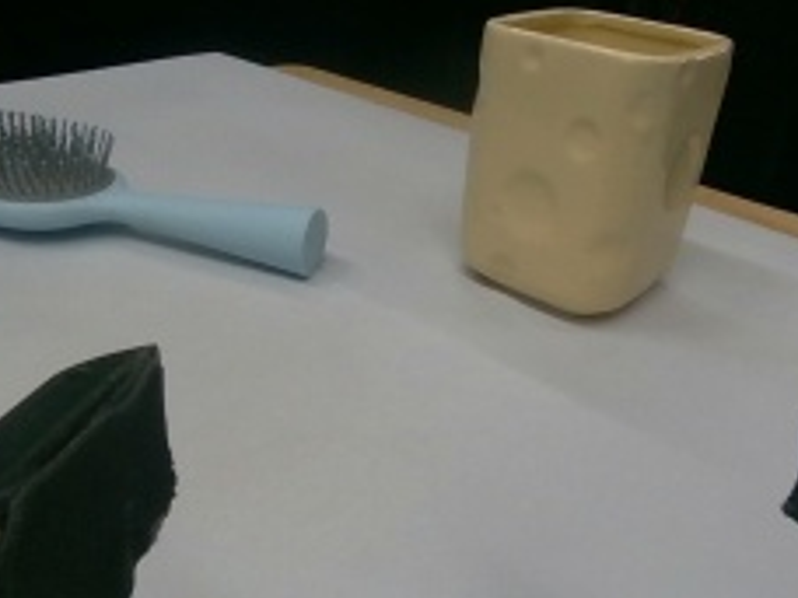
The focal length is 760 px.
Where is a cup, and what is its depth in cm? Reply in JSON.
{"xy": [603, 82], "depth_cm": 27.4}
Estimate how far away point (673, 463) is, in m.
0.25
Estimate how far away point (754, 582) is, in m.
0.21
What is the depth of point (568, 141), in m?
0.29
